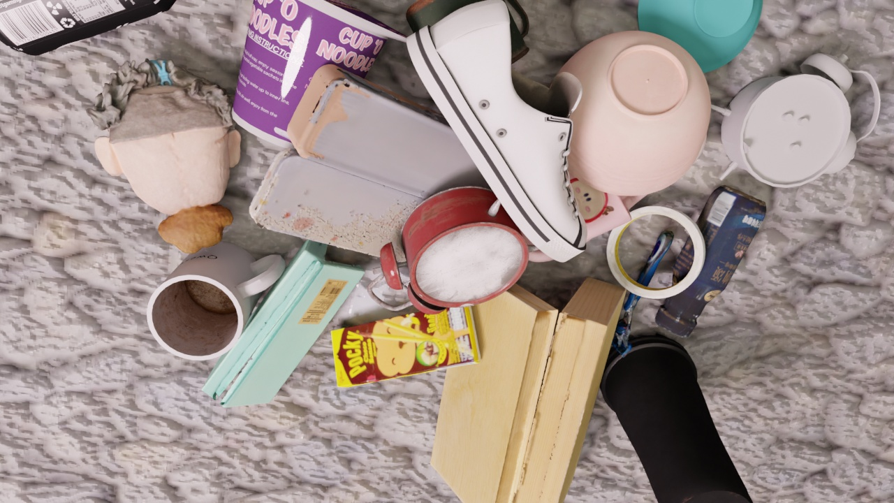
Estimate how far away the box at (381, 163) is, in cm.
57.5
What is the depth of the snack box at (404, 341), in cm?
65.2
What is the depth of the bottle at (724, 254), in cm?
66.5
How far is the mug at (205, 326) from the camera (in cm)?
61.2
